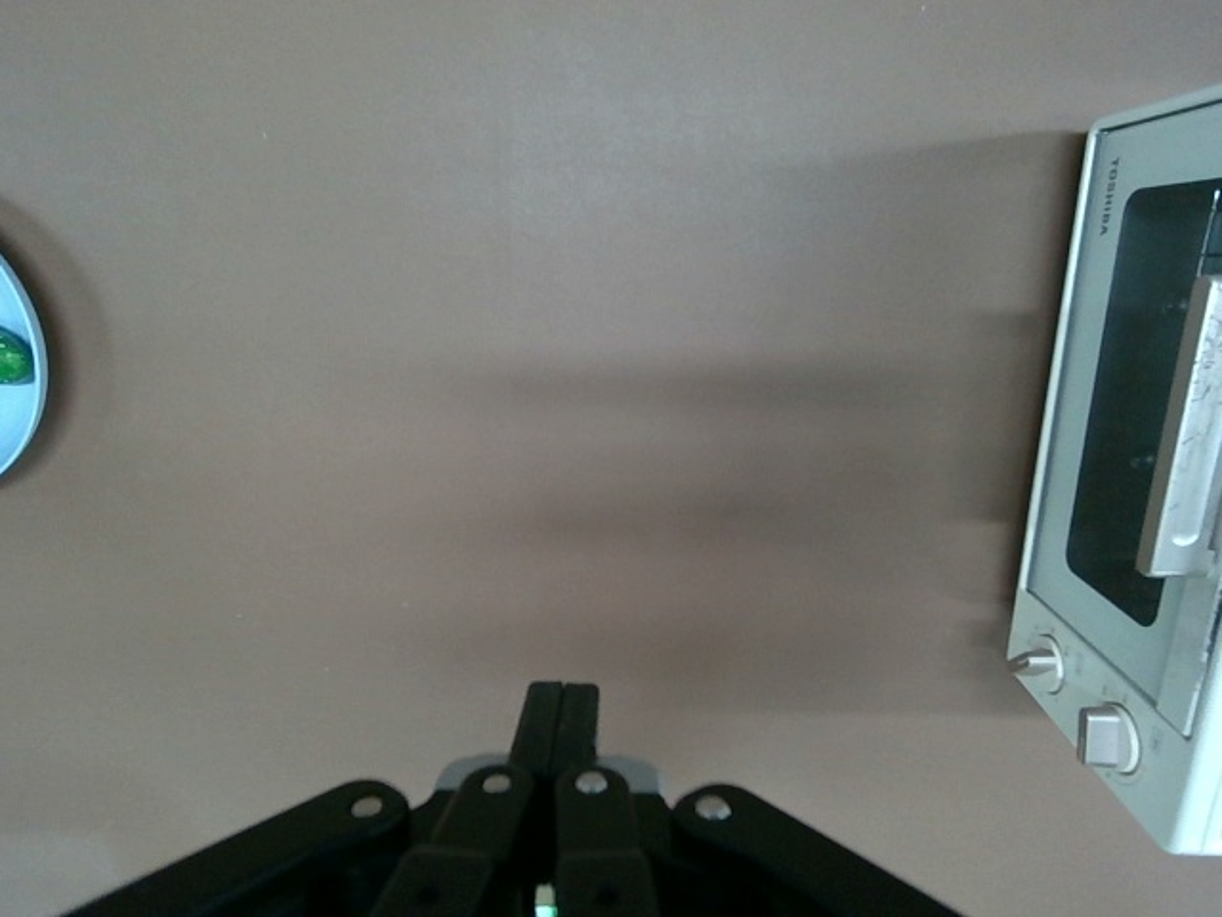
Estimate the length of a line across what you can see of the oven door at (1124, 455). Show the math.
Physical size ≈ 30.2 cm
Opposite edges: (1121, 672), (1129, 124)
Apparent size = √((1129 − 1121)² + (672 − 124)²) = 548 px
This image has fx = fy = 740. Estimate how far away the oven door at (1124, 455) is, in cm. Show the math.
Distance from the camera = focal length × physical size / apparent size = 740 × 30.2 / 548 = 40.8 cm
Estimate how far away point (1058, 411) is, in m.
0.476
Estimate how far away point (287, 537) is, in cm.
55.2
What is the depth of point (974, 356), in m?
0.499
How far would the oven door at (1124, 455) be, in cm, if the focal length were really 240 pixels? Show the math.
Distance from the camera = focal length × physical size / apparent size = 240 × 30.2 / 548 = 13.2 cm
